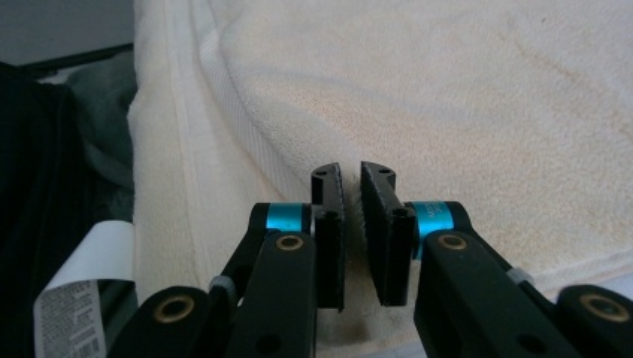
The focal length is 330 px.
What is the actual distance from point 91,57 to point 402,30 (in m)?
1.451

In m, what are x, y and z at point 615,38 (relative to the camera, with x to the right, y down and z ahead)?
(0.174, -0.082, 0.188)

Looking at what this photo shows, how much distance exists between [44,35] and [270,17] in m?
1.668

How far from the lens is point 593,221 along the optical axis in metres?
0.129

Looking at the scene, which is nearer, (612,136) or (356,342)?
(356,342)

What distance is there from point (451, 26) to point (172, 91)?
177mm

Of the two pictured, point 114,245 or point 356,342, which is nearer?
point 356,342

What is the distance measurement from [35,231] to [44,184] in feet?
0.113

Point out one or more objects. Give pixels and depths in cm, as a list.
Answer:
- towel (465,97): 17.2 cm
- white label (79,299): 13.9 cm

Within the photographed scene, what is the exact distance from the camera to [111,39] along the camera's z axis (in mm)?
1317

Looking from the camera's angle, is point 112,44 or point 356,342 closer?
point 356,342

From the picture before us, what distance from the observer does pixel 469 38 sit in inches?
7.77

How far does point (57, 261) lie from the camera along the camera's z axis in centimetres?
20.4

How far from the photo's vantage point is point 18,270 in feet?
0.623

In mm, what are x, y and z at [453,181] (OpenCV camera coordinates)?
(61, 1, 143)

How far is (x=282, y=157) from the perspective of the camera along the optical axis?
0.147 metres

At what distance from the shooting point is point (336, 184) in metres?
0.095

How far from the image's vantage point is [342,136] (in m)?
0.159
